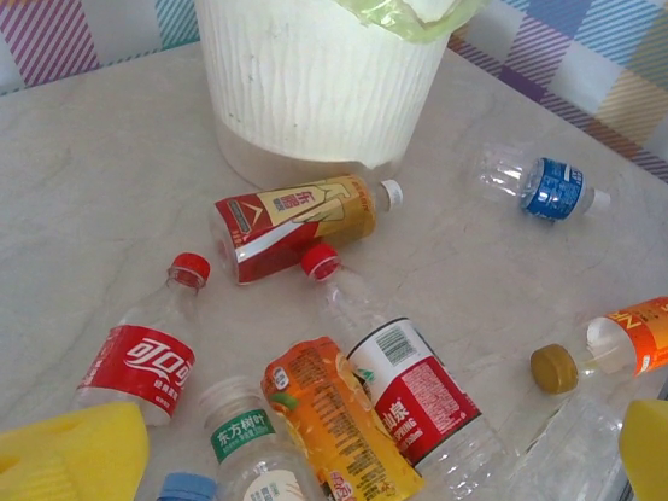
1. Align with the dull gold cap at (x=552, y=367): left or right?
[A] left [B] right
B
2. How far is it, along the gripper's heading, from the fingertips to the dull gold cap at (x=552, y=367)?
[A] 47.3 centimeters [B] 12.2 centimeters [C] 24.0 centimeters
C
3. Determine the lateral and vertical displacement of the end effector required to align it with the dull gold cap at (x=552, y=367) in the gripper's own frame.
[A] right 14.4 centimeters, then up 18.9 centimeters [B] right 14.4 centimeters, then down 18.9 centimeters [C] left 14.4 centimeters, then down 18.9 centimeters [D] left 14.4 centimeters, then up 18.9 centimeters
B
